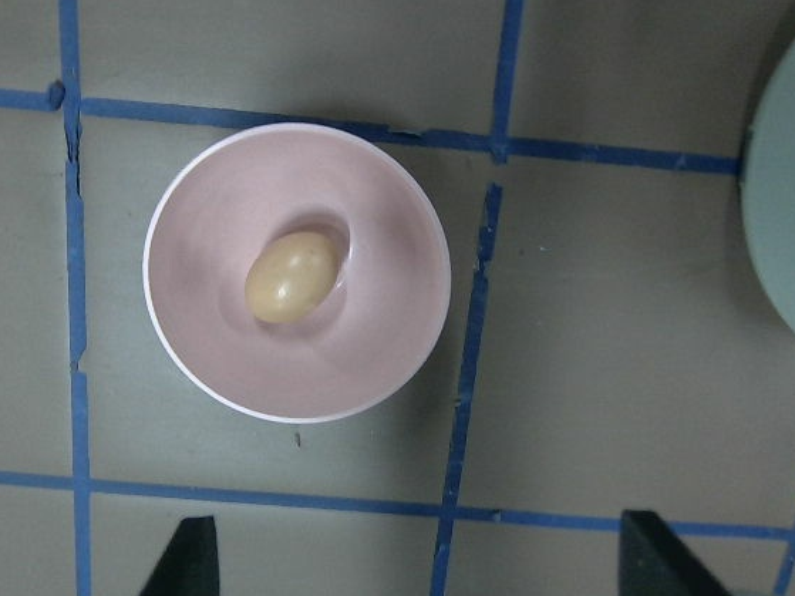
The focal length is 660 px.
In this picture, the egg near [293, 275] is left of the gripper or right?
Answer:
I'm going with left.
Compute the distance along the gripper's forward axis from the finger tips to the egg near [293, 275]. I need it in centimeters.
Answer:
Around 19.6 cm forward.
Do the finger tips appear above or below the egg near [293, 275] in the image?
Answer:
The finger tips appear below the egg near [293, 275] in the image.
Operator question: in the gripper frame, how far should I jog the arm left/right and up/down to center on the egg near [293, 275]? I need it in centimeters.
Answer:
It's 4.9 cm left and 4.8 cm up in the gripper's frame.
